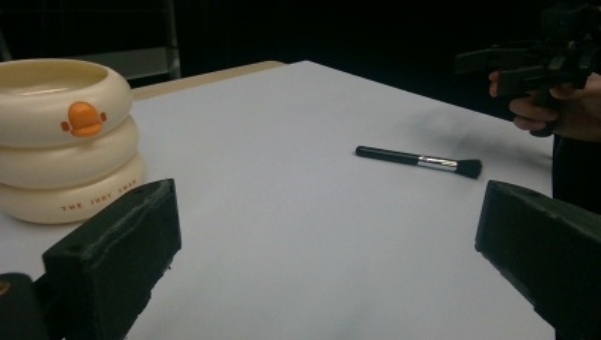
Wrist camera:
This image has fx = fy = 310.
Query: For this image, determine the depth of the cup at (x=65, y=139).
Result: 19.6 cm
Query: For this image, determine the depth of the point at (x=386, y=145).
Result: 40.8 cm
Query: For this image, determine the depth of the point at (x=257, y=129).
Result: 39.9 cm
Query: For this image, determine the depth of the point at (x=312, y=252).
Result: 24.1 cm
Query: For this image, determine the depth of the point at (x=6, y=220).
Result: 22.9 cm
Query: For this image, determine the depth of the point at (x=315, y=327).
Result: 19.1 cm
